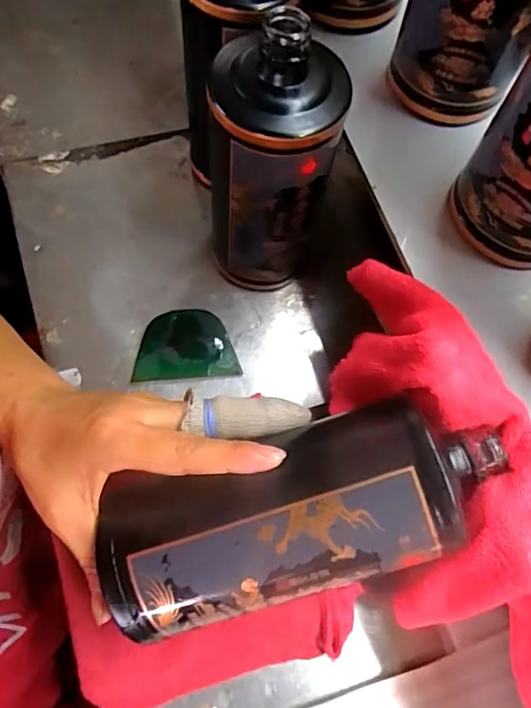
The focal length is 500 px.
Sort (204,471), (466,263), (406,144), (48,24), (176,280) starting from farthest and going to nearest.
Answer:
1. (48,24)
2. (176,280)
3. (406,144)
4. (466,263)
5. (204,471)

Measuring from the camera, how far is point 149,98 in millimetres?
476

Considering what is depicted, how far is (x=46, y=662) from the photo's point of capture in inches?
14.89

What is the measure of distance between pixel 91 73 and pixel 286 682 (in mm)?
554

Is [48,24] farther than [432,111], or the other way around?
[48,24]

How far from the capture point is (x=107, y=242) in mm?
420

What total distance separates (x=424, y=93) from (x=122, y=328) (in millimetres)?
271

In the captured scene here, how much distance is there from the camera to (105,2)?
1.735ft

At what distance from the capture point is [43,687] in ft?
1.25

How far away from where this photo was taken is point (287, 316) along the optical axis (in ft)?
1.33

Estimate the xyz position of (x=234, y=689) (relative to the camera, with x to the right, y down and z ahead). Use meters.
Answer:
(-0.020, 0.218, 0.323)

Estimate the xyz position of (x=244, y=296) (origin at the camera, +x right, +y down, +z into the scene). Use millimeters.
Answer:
(-18, -48, 411)

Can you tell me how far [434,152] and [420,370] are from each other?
6.59 inches

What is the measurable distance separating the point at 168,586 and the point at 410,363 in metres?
0.16

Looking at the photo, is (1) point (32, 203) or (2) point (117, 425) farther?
(1) point (32, 203)

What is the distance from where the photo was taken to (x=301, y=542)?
0.22 meters

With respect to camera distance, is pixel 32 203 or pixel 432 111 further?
pixel 32 203

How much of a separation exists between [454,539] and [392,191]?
220 mm

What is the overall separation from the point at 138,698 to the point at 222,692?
0.213ft

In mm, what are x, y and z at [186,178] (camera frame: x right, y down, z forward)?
(-72, -159, 450)

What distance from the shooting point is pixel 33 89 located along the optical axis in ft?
1.59

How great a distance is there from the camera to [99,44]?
19.66 inches

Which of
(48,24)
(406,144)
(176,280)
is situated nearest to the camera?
(406,144)
